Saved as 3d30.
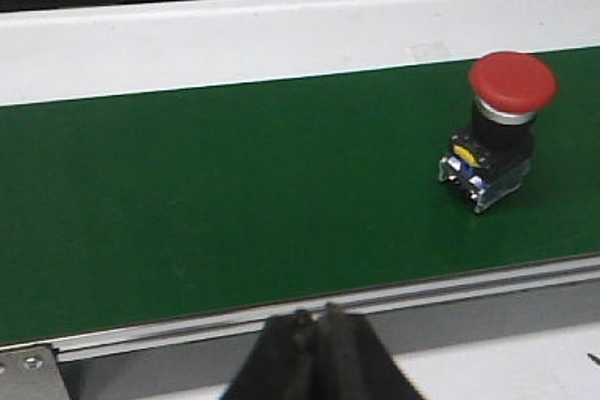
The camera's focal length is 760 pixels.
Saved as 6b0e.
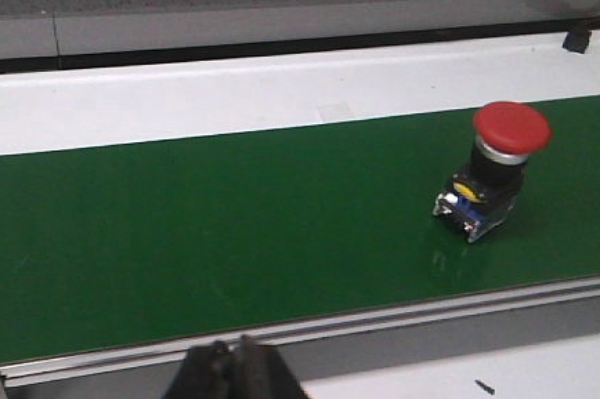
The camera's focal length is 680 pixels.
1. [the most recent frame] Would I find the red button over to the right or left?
right
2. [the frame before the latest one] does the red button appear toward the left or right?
right
